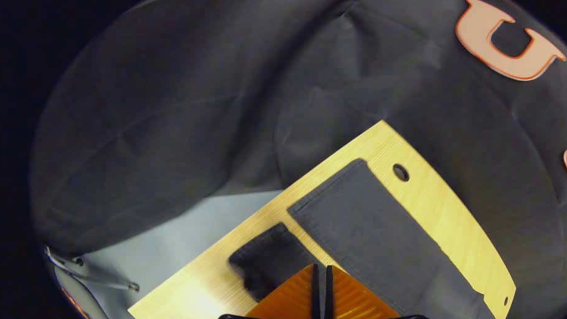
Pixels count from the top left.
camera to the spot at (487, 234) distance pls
325 mm

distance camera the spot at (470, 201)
366 mm

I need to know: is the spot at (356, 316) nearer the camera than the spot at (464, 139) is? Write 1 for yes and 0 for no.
1

